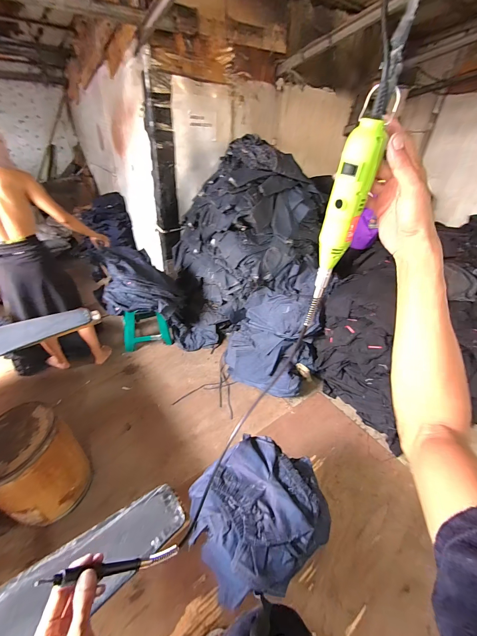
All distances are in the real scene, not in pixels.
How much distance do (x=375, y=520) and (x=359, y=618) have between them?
0.578 m

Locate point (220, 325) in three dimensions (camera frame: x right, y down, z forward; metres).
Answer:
(-0.183, 0.075, 2.659)

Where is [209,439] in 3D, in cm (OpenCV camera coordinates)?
(-19.7, 83.4, 181.4)

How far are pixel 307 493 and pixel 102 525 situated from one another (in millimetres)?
787

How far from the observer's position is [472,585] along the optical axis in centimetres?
18.9

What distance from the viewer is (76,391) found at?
83.95 inches

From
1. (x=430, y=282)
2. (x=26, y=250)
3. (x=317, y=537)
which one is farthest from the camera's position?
(x=26, y=250)

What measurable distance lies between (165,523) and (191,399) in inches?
56.76

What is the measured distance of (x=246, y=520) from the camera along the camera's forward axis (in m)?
0.972

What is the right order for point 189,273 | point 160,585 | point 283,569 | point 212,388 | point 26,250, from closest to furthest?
point 283,569, point 160,585, point 26,250, point 212,388, point 189,273

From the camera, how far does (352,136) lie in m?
0.332

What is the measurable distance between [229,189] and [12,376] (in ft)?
7.804

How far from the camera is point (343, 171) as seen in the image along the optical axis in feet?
1.144

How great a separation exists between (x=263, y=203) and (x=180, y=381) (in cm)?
162.7

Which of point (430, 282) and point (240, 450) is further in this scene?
point (240, 450)

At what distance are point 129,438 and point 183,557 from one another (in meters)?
0.808

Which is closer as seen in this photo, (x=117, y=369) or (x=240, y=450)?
(x=240, y=450)

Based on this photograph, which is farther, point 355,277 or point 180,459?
point 355,277

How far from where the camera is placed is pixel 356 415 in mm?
2038

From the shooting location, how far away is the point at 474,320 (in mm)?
1460

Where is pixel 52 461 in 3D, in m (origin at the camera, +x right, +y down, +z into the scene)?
(-0.838, 0.647, 1.189)

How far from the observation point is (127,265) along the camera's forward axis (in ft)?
6.777

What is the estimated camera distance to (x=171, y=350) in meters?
2.467
